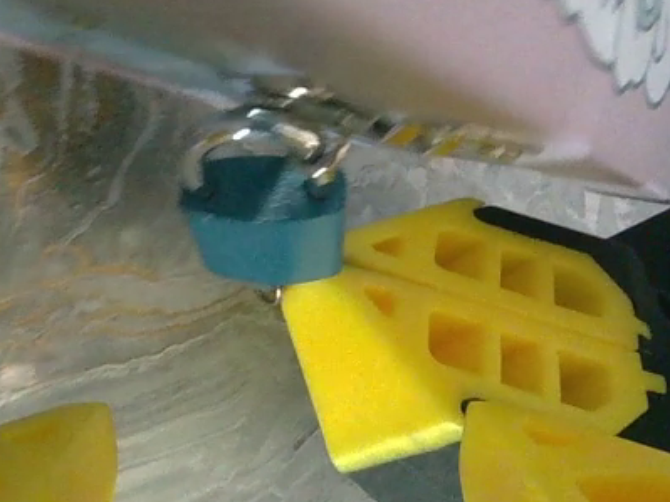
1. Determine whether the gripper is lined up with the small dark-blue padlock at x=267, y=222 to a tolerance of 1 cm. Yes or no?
no
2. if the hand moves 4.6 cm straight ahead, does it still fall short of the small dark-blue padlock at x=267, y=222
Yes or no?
no
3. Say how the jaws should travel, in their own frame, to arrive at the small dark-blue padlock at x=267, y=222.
0.3 cm to the left, 2.4 cm up, 2.1 cm forward
